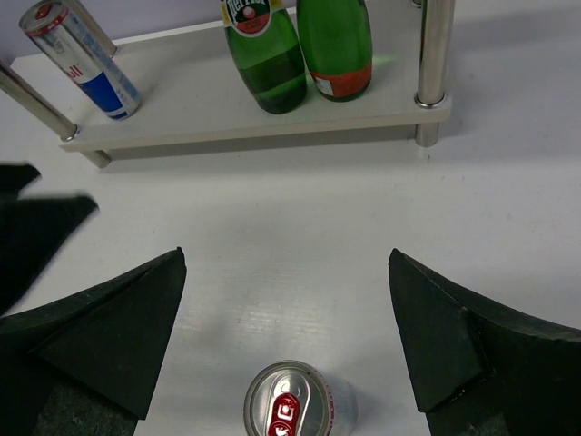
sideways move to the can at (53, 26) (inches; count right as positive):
-10
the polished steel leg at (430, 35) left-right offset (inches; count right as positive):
4
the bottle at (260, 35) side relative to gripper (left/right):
left
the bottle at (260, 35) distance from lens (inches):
12
